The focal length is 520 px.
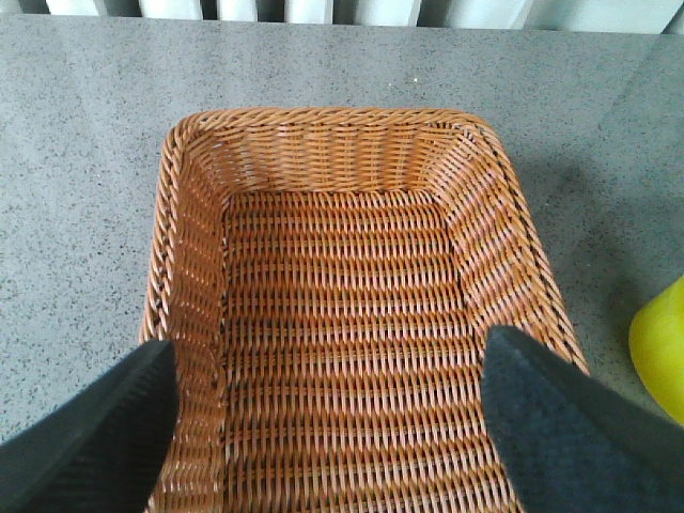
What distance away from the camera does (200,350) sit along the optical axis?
1.030 feet

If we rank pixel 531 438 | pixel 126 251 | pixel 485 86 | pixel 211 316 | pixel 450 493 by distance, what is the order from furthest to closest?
1. pixel 485 86
2. pixel 126 251
3. pixel 211 316
4. pixel 450 493
5. pixel 531 438

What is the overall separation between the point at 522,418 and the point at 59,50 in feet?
1.785

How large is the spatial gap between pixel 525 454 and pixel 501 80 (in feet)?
1.674

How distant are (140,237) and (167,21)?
266 millimetres

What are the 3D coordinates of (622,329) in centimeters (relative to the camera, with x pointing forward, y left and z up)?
(38.9, -20.6, -7.1)

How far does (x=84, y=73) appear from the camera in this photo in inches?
19.11

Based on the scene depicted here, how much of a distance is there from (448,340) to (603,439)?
0.288 meters

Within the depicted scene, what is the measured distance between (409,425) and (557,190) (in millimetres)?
259

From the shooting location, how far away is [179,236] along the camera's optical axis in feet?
1.072

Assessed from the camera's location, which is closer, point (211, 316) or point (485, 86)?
point (211, 316)

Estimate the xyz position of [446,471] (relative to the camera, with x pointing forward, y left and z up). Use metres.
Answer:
(0.305, -0.060, -0.138)

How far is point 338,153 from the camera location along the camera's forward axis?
40.4cm

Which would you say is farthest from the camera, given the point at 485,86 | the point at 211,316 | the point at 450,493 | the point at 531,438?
the point at 485,86

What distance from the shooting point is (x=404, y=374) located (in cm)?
33.6

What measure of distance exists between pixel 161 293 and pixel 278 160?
0.149 metres

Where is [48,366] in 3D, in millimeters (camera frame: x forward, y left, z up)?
(333, 185, -84)

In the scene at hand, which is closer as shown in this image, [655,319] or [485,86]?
[655,319]

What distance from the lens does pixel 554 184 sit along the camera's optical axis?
1.535ft

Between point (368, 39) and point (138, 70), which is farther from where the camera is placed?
point (368, 39)

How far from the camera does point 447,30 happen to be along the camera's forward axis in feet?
1.915

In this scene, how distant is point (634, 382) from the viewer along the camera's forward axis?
1.203 ft

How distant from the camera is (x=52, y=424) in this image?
0.074 meters
